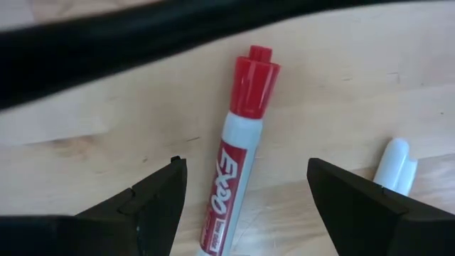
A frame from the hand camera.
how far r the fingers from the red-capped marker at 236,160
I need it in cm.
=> That's about 1.2 cm.
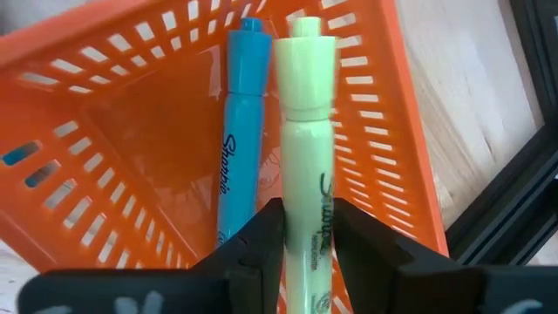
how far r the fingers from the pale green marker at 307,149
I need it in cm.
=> That's about 3.2 cm.
